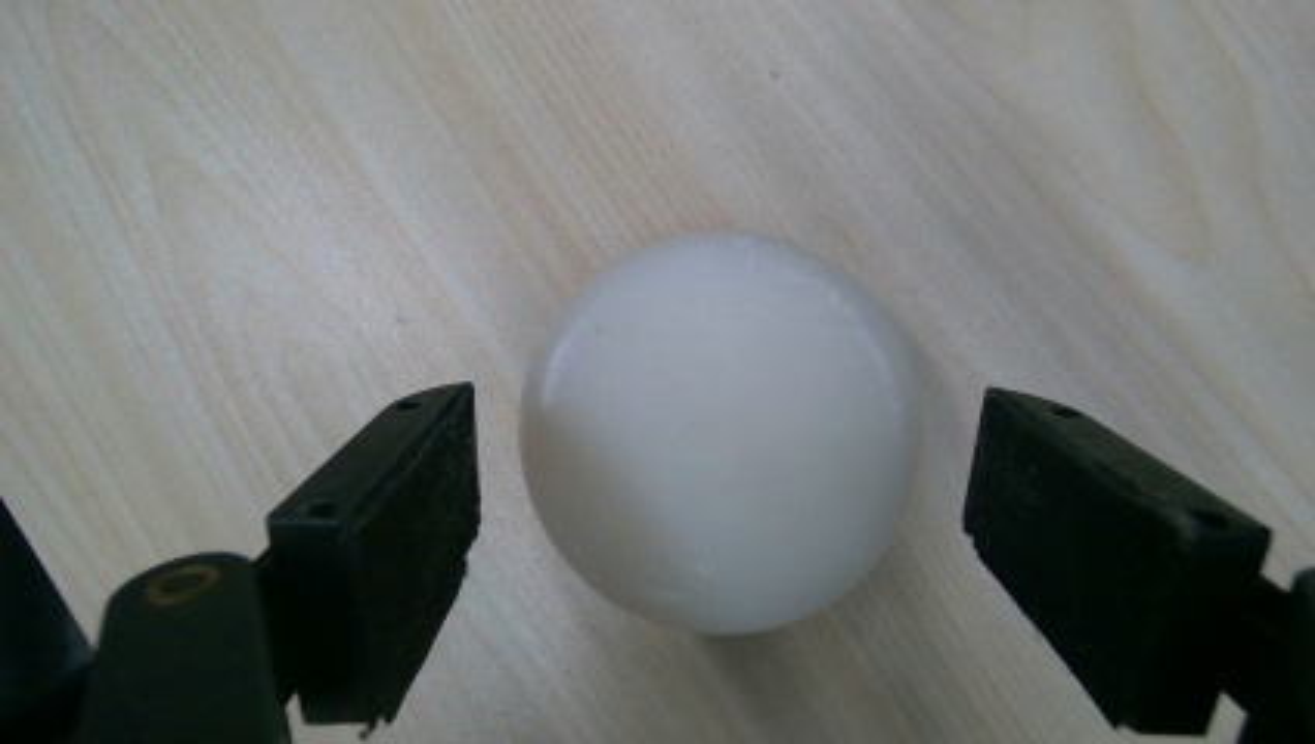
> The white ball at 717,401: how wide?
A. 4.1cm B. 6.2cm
B
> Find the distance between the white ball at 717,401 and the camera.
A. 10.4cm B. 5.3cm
A
